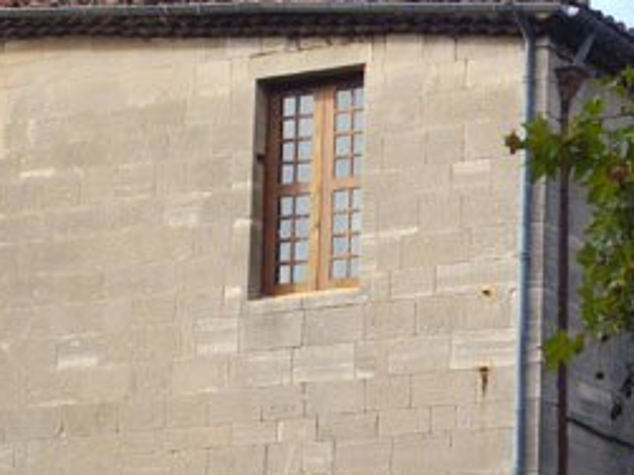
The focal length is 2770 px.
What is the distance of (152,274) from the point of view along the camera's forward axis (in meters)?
19.4

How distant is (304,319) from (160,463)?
4.65 feet

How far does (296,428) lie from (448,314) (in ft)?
4.25

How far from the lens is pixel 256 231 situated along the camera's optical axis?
1916 cm

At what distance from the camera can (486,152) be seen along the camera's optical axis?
1843 cm

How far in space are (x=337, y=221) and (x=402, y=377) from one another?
1.35m

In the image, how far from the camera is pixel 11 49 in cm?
2026

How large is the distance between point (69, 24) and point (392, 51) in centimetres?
252

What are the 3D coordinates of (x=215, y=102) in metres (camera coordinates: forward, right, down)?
(19.47, -0.71, -0.95)

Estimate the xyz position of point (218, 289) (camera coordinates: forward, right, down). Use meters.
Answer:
(19.09, -0.67, 0.35)

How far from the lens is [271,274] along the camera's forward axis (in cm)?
1923

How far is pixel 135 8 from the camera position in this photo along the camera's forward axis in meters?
19.5

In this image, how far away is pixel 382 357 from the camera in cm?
1841

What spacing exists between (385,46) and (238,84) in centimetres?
114

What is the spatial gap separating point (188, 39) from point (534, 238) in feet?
10.2

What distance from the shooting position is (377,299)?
18.5 metres

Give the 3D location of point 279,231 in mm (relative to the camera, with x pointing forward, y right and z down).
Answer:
(19314, -263, -44)

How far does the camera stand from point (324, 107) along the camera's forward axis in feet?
63.3
